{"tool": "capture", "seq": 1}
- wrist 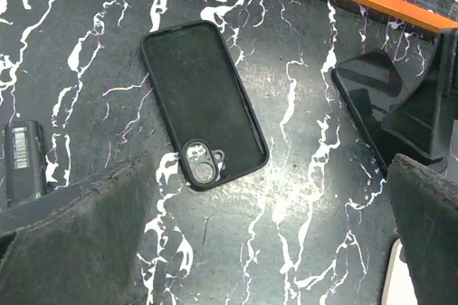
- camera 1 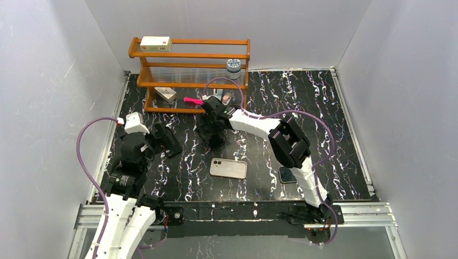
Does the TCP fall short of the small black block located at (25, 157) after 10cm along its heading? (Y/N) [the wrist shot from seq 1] N
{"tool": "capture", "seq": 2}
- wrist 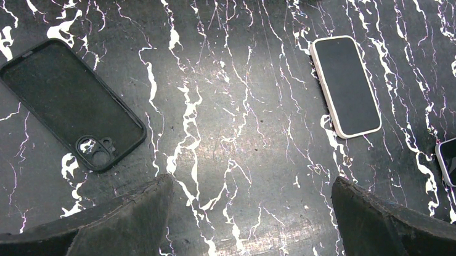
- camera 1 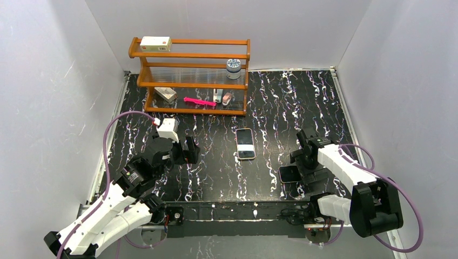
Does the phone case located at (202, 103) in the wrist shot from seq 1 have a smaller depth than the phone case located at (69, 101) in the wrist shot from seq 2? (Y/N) N
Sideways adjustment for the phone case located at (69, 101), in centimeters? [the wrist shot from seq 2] 20.4cm to the left
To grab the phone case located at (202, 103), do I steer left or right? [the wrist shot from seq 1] left
